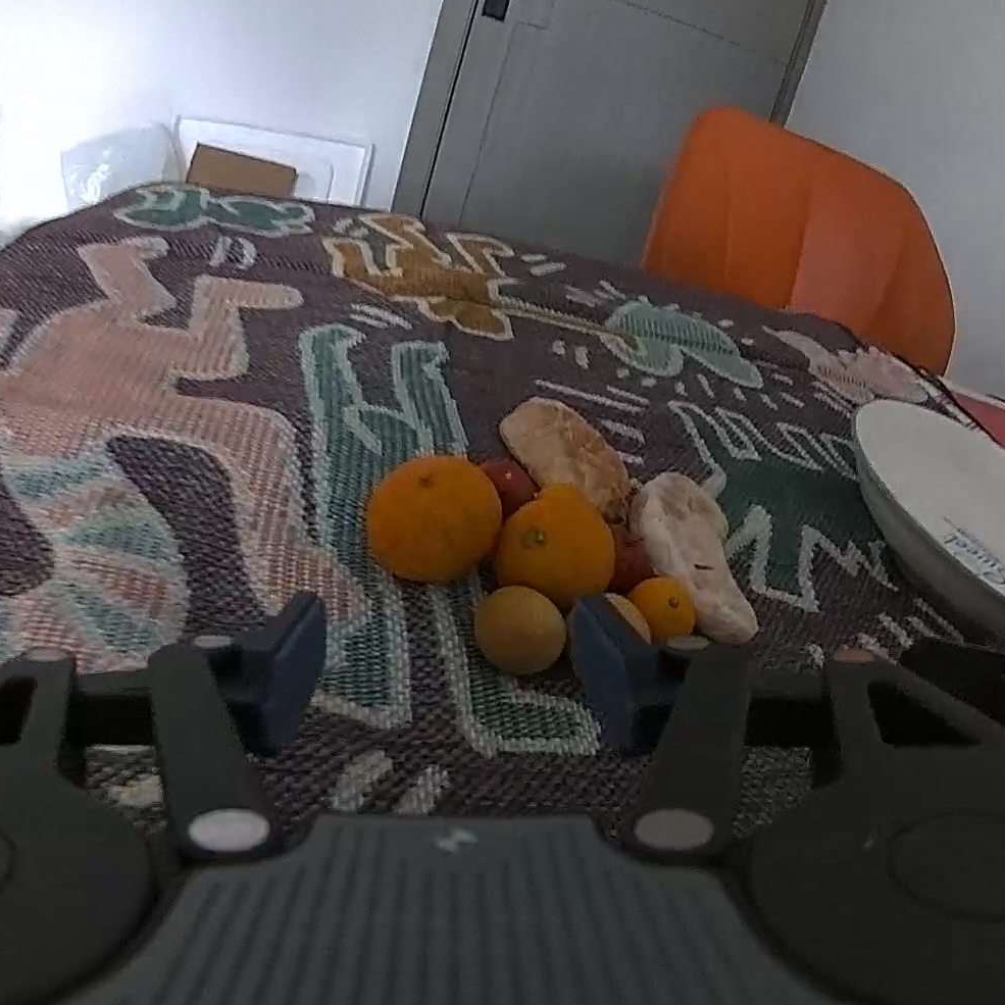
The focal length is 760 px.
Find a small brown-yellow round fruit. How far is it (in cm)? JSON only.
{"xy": [515, 623], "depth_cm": 21.0}
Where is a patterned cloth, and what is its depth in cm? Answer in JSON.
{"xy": [142, 431], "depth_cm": 25.7}
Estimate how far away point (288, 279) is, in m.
0.41
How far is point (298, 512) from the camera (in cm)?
25.1
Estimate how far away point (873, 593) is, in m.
0.29
